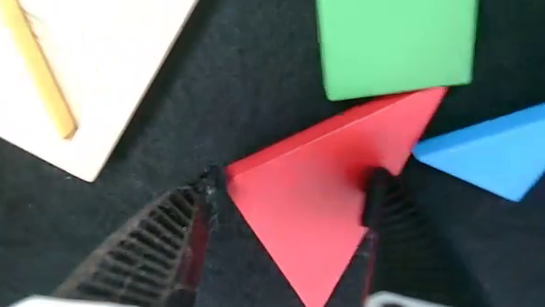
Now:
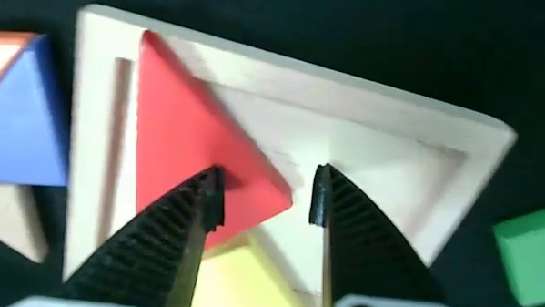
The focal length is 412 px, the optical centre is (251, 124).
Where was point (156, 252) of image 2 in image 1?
on the gripper
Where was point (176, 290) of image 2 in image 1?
on the gripper
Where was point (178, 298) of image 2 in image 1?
on the gripper
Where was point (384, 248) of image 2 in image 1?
on the gripper
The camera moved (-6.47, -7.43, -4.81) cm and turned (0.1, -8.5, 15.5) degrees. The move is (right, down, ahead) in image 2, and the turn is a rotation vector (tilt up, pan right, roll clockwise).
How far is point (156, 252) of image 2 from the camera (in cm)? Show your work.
Same point in image 1: it moves with the camera, so can't triangulate
Depth ≈ 9.4 cm
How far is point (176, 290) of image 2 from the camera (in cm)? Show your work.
Same point in image 1: it moves with the camera, so can't triangulate
Depth ≈ 8.7 cm
